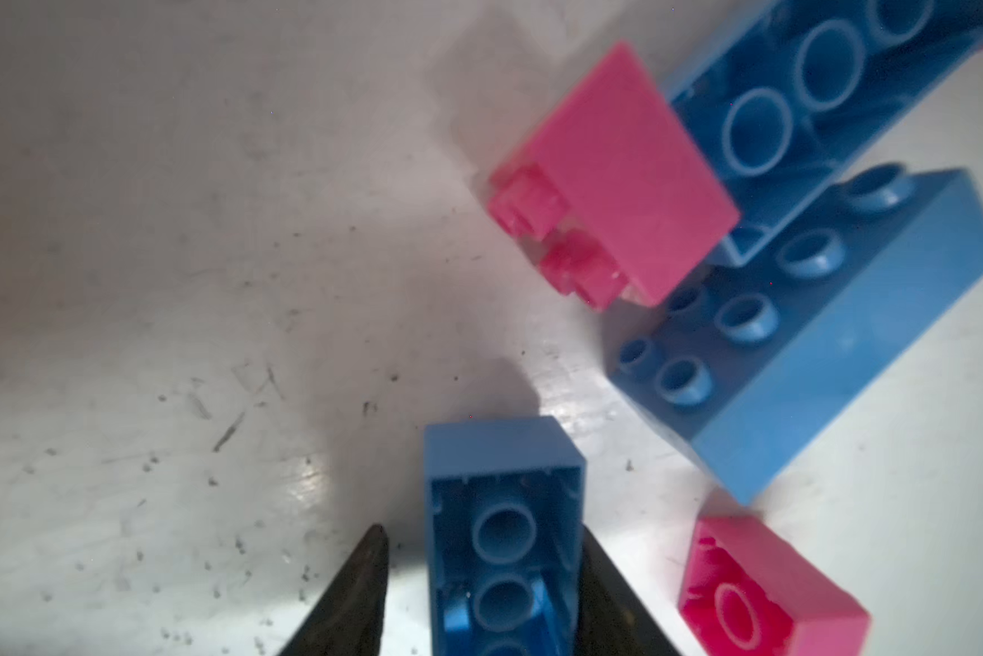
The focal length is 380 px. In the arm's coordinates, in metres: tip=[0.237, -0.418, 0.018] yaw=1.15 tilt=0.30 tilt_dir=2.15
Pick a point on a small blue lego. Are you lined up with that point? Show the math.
Small blue lego: at (810, 73)
Where the gripper would land: (471, 526)
Gap right in the image ~ 0.059 m
Gap up in the image ~ 0.098 m
Image right, in the arm's axes = (cos(yaw), sin(yaw)) = (cos(1.15), sin(1.15)) = (0.408, 0.913)
Image up, in the arm's axes = (-sin(yaw), cos(yaw)) = (-0.913, 0.408)
Move = gap right * image right + gap up * image up = 0.059 * (0.408, 0.913) + 0.098 * (-0.913, 0.408) = (-0.065, 0.094) m
Target = tip + move = (0.237, -0.418) + (-0.065, 0.094) = (0.172, -0.324) m
Length of the move = sqrt((-0.065)**2 + 0.094**2) = 0.114 m
Lined up (within 0.02 m)? 0.114 >= 0.02, so no
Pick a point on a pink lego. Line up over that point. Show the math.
Pink lego: at (769, 617)
Where the gripper would land: (471, 526)
Gap right in the image ~ 0.067 m
Gap up in the image ~ -0.012 m
Image right, in the arm's axes = (cos(yaw), sin(yaw)) = (cos(1.15), sin(1.15)) = (0.408, 0.913)
Image up, in the arm's axes = (-sin(yaw), cos(yaw)) = (-0.913, 0.408)
Move = gap right * image right + gap up * image up = 0.067 * (0.408, 0.913) + (-0.012) * (-0.913, 0.408) = (0.038, 0.056) m
Target = tip + move = (0.237, -0.418) + (0.038, 0.056) = (0.275, -0.362) m
Length of the move = sqrt(0.038**2 + 0.056**2) = 0.068 m
Lined up before moving (within 0.02 m)? 0.068 >= 0.02, so no
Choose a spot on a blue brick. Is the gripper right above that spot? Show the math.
Blue brick: at (907, 255)
Where the gripper would land: (471, 526)
Gap right in the image ~ 0.070 m
Gap up in the image ~ 0.068 m
Image right, in the arm's axes = (cos(yaw), sin(yaw)) = (cos(1.15), sin(1.15)) = (0.408, 0.913)
Image up, in the arm's axes = (-sin(yaw), cos(yaw)) = (-0.913, 0.408)
Move = gap right * image right + gap up * image up = 0.070 * (0.408, 0.913) + 0.068 * (-0.913, 0.408) = (-0.034, 0.092) m
Target = tip + move = (0.237, -0.418) + (-0.034, 0.092) = (0.203, -0.326) m
Length of the move = sqrt((-0.034)**2 + 0.092**2) = 0.098 m
Lined up (within 0.02 m)? 0.098 >= 0.02, so no
